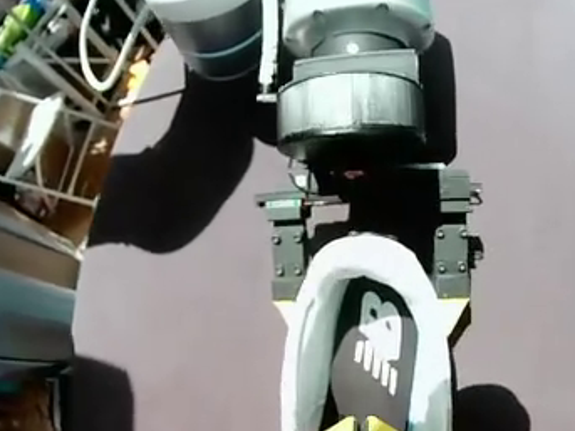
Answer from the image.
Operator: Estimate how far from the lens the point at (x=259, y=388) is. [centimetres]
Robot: about 24.9 cm
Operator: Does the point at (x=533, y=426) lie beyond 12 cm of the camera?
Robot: yes
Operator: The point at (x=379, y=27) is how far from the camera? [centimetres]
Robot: about 18.1 cm
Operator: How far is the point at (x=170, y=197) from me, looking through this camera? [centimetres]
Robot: about 35.0 cm
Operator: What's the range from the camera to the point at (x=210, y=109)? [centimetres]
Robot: about 38.2 cm
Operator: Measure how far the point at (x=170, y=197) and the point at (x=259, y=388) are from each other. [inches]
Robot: about 8.1 in
